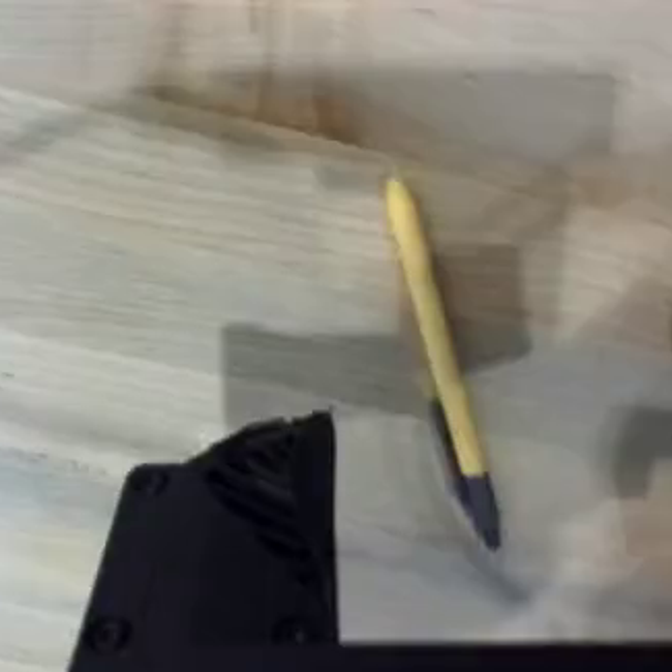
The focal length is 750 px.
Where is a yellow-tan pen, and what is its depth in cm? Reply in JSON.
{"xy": [453, 412], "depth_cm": 28.2}
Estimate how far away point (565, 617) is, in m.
0.316
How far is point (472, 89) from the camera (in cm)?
26.2
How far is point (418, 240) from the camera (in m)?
0.268
